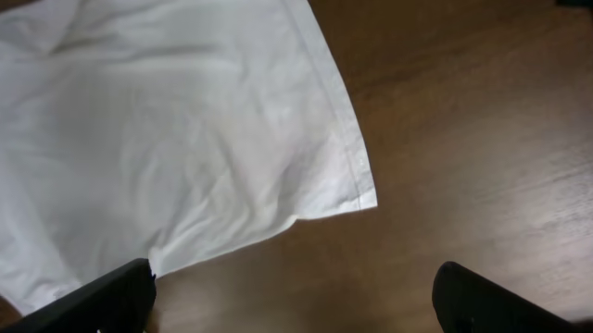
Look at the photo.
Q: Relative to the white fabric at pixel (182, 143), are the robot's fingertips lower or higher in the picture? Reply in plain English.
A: In the picture, the robot's fingertips appear lower than the white fabric at pixel (182, 143).
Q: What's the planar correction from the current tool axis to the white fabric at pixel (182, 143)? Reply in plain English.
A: It's 13.9 cm left and 5.8 cm down.
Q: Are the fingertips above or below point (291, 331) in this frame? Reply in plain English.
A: The fingertips appear above point (291, 331) in the frame.
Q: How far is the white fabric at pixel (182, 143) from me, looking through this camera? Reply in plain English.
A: Approximately 36.8 cm.
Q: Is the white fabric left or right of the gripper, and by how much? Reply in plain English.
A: 13.9 cm left, roughly.
